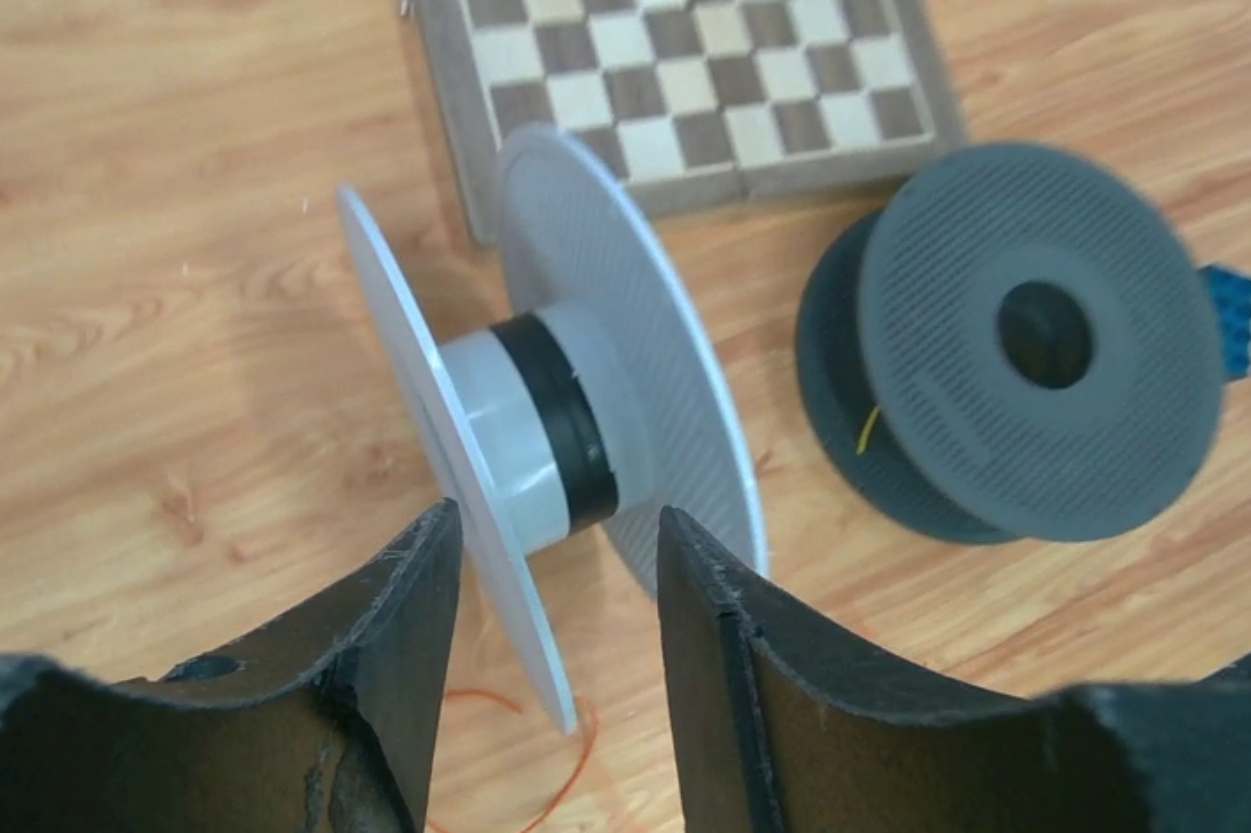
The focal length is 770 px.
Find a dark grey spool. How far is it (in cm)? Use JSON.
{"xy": [1008, 311], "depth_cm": 37.4}
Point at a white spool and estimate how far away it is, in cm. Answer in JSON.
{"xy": [590, 276], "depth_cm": 23.6}
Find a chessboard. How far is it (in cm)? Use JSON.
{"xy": [736, 98], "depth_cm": 40.5}
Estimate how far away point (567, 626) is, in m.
0.37
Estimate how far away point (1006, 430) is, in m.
0.35
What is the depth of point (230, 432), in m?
0.36
